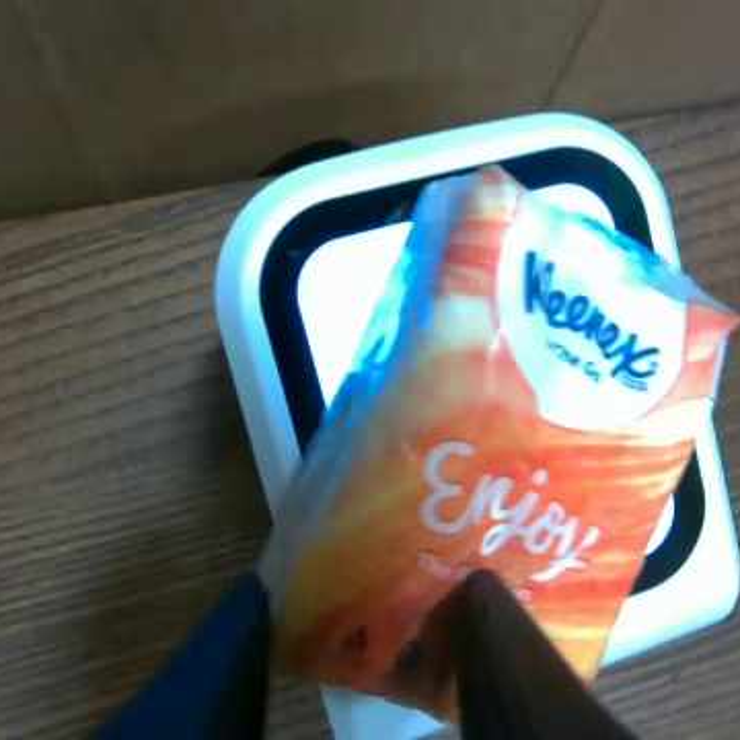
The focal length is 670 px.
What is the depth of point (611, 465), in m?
0.084
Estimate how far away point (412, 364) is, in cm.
8.2
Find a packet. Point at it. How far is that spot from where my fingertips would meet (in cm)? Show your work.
Where the fingertips would meet: at (348, 608), depth: about 9.5 cm
Packet: at (500, 451), depth: about 8.2 cm
Ahead = object depth - fingertip depth = 8.2 - 9.5 = -1.3 cm
Right of the fingertips: about 1.9 cm
Down from the fingertips: about -2.4 cm
Straight-line distance = sqrt(ahead^2 + right^2 + down^2) = sqrt((-1.3)^2 + 1.9^2 + (-2.4)^2) = 3.3 cm
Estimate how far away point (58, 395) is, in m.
0.192
